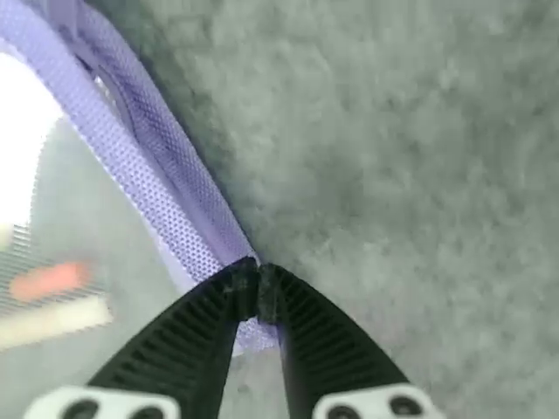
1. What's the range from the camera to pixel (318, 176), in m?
0.124 meters
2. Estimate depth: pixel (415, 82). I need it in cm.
11.0 centimeters
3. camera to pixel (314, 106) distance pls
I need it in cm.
11.3 centimeters
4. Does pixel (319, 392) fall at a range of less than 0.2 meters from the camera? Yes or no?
yes
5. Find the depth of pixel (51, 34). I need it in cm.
9.9 centimeters
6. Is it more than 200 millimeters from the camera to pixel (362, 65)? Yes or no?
no
